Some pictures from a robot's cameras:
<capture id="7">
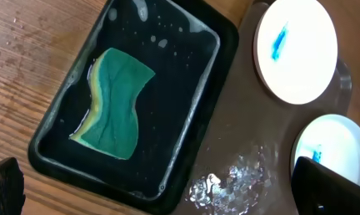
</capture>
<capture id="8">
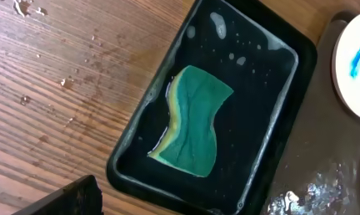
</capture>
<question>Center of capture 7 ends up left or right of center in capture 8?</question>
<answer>right</answer>
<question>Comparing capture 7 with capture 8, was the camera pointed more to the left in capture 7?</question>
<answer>no</answer>
